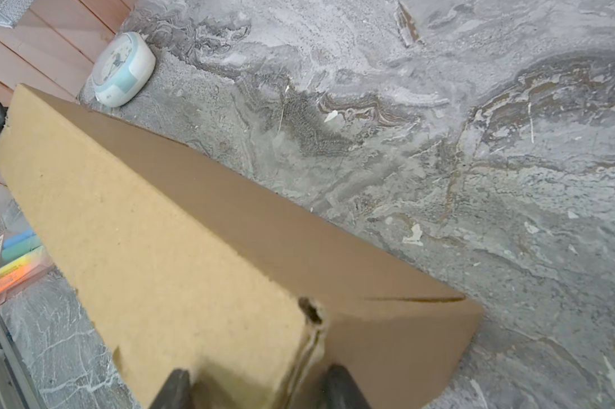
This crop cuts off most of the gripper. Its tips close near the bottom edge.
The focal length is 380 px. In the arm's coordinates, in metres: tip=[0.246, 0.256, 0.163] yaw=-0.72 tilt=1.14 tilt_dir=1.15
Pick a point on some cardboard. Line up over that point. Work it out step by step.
Cardboard: pixel (221, 285)
Going straight down, the gripper lands at: (252, 388)
Offset right in the picture ≈ -0.004 m
Offset up in the picture ≈ 0.023 m
Picture right, in the arm's axes = (cos(yaw), sin(yaw)) = (cos(-0.72), sin(-0.72)) = (0.752, -0.659)
Picture up, in the arm's axes = (-sin(yaw), cos(yaw)) = (0.659, 0.752)
Move = offset right × picture right + offset up × picture up = -0.004 × (0.752, -0.659) + 0.023 × (0.659, 0.752) = (0.012, 0.020) m
Target = tip + move = (0.246, 0.256) + (0.012, 0.020) = (0.258, 0.276) m
Length of the move = √(0.012² + 0.020²) = 0.023 m
Lined up before moving (within 0.02 m)? 0.023 ≥ 0.02, so no
